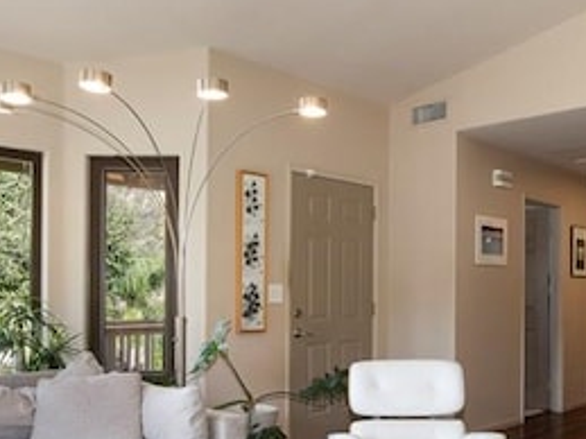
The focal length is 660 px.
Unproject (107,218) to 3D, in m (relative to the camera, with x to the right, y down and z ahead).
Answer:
(-1.26, 0.01, 4.71)

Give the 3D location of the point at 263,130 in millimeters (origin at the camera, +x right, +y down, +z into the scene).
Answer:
(-194, -613, 4832)

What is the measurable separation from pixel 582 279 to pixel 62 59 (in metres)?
5.28

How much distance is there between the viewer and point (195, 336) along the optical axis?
173 inches

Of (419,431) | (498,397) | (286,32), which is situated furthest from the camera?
(498,397)

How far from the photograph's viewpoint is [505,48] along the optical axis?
5017mm

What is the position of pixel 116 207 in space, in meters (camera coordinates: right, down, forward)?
(-1.20, -0.06, 4.73)

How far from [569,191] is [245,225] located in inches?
148

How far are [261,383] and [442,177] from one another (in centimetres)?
221

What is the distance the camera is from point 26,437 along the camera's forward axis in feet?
10.5

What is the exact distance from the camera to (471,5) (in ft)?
14.2

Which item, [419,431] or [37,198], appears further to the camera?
[37,198]

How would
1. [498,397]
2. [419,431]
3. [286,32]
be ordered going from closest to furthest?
[419,431], [286,32], [498,397]

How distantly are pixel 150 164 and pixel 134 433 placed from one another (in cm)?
203

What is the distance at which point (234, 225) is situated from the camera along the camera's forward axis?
4605mm

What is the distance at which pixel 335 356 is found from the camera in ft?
16.9

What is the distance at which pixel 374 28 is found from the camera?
14.7 feet

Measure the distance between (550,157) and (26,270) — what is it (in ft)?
15.2

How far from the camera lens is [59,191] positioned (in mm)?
4707

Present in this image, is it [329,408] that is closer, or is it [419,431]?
[419,431]

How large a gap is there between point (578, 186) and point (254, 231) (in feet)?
12.9

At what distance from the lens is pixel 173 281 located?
15.2ft

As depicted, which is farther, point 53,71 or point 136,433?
point 53,71
